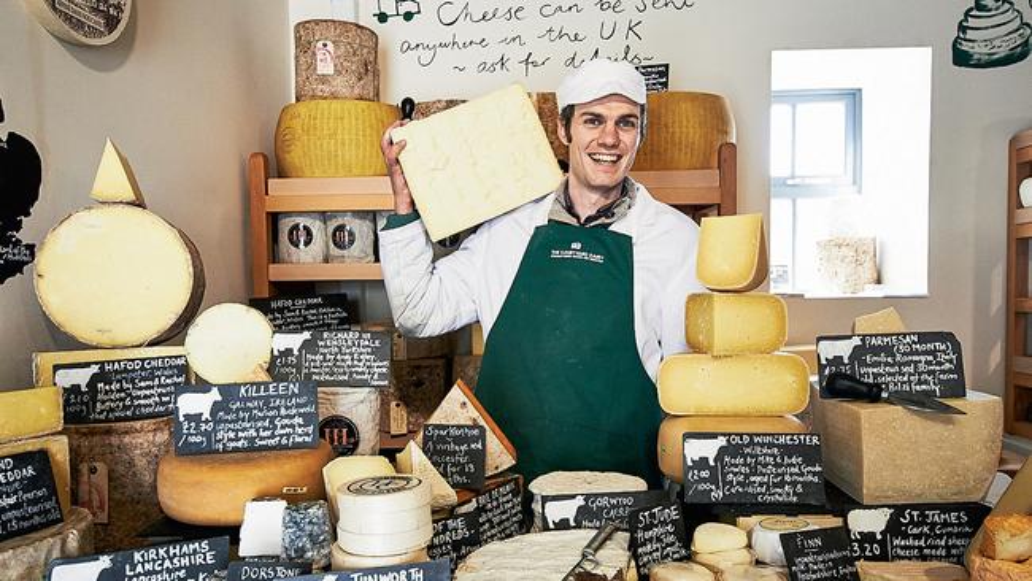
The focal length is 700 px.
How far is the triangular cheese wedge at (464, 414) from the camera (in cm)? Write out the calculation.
Opposite edges: (440, 401), (515, 463)
Physical span ≈ 22.4 cm
Apparent span = √((515 - 440)² + (463 - 401)²) = 97 px
Distance from the camera = focal length · physical span / apparent span = 700 · 22.4 / 97 = 161.6 cm
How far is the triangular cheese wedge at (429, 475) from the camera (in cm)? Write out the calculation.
Opposite edges: (402, 449), (449, 508)
Physical span ≈ 14.0 cm
Apparent span = √((449 - 402)² + (508 - 449)²) = 75 px
Distance from the camera = focal length · physical span / apparent span = 700 · 14.0 / 75 = 130.7 cm
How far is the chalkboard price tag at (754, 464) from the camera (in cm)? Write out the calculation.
Opposite edges: (683, 469), (823, 469)
Physical span ≈ 28.1 cm
Apparent span = 823 - 683 = 140 px
Distance from the camera = focal length · physical span / apparent span = 700 · 28.1 / 140 = 140.5 cm
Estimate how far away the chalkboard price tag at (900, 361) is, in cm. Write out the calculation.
Opposite edges: (817, 364), (964, 364)
Physical span ≈ 32.3 cm
Apparent span = 964 - 817 = 147 px
Distance from the camera = focal length · physical span / apparent span = 700 · 32.3 / 147 = 153.8 cm
